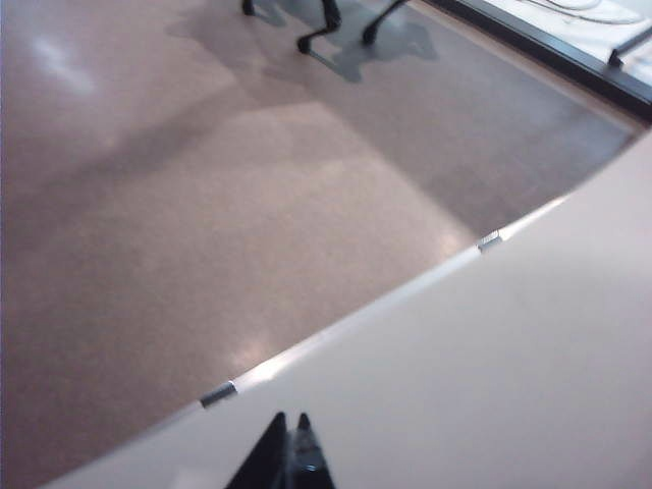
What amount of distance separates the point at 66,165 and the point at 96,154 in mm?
84

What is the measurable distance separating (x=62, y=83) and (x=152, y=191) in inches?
26.44

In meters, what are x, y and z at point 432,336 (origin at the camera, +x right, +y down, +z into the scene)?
(0.052, 0.048, 0.245)

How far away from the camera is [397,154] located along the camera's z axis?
132.1cm

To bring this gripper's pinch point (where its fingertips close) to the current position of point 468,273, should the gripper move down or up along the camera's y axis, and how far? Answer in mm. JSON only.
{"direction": "up", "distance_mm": 22}

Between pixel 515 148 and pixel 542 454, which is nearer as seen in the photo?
pixel 542 454

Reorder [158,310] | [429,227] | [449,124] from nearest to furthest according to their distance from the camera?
[158,310], [429,227], [449,124]

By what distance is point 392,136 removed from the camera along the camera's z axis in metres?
1.37

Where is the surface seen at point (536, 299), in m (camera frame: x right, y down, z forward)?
(0.112, 0.030, 0.258)

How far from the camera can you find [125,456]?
0.21 m

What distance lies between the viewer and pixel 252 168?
129.6 centimetres

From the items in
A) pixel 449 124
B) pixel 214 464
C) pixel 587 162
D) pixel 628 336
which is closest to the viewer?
pixel 214 464

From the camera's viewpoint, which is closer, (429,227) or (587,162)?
(429,227)

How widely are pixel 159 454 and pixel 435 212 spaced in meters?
1.05

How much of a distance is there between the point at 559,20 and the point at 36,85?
6.004 ft

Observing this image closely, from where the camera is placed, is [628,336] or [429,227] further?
[429,227]

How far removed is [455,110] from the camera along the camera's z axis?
4.718 feet

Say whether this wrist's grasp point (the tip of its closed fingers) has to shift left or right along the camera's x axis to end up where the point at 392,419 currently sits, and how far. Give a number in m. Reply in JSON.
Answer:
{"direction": "right", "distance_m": 0.037}

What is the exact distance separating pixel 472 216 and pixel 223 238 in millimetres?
627

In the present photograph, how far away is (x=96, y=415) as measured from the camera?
35.03 inches

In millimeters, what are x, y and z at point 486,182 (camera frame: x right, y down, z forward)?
(407, -169, 1245)

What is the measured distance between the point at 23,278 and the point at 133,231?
26.1 cm

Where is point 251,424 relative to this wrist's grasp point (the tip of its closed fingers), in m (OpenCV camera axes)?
(-0.030, 0.047, 0.125)

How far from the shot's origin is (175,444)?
0.21 meters

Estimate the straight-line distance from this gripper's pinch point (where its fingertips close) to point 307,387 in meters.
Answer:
0.14

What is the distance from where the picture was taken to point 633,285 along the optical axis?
262 mm

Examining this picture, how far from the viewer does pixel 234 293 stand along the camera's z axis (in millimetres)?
1047
